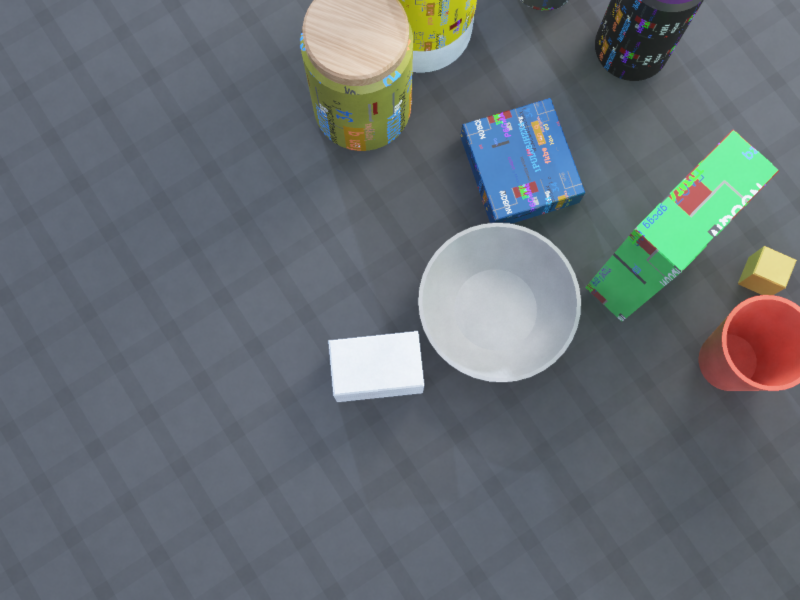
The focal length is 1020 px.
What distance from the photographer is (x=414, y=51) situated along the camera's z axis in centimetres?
81.0

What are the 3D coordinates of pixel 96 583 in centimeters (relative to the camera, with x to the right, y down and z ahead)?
(-22.8, 21.3, 76.5)

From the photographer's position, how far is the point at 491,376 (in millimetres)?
763

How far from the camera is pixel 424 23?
0.762 metres

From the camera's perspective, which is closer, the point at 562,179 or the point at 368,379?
the point at 368,379

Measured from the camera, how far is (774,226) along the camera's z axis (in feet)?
2.697

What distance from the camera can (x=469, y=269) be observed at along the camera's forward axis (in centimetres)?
80.6

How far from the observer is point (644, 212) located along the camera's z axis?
2.704 feet

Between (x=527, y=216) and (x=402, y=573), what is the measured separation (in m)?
0.294

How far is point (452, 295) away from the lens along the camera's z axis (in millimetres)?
804

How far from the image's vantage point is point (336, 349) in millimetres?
753

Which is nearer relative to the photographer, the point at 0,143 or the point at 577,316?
the point at 577,316

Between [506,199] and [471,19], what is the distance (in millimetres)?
147

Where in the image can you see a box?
(682,225)

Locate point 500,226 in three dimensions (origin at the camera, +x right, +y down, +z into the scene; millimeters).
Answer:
(77, -57, 783)

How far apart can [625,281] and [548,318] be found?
8.6 cm

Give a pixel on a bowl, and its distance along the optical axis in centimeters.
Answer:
(499,302), 80.5 centimeters

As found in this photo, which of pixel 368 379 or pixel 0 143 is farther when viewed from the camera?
pixel 0 143

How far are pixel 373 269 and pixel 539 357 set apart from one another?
0.490 ft
